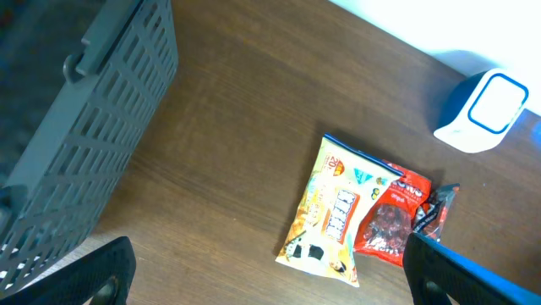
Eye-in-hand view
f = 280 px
**Question:** Does the snack bag located at (352, 177) sit on the left-hand side of the gripper in this picture? Write 1 for yes and 0 for no.
**Answer:** 0

**Question:** For this image, determine the depth of the snack bag located at (352, 177).
**Answer:** 43.3 centimeters

**Question:** In the direction the gripper is pointing, how far off is the grey basket located at (64, 174)?
**Answer:** 13.3 centimeters

**Question:** How far do I shift left or right to line up with the grey basket located at (64, 174)?
**Answer:** left 18.0 centimeters

